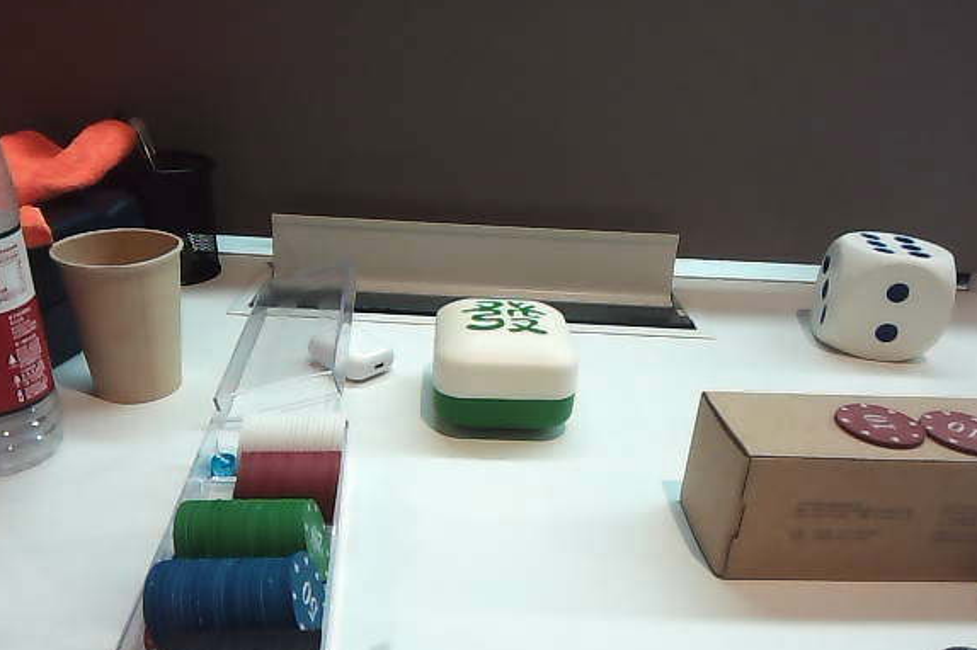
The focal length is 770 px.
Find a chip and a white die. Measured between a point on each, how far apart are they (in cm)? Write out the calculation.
Chip: at (877, 424), depth: about 36.0 cm
White die: at (884, 288), depth: about 57.5 cm
Offset in the image plane: about 15.2 cm
Depth offset = 57.5 - 36.0 = 21.5 cm
Total distance = sqrt(offset in the image plane^2 + depth offset^2) = sqrt(15.2^2 + 21.5^2) = 26.3 cm
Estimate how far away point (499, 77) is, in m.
0.670
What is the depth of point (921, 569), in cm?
36.4
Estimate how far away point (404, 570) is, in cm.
35.8
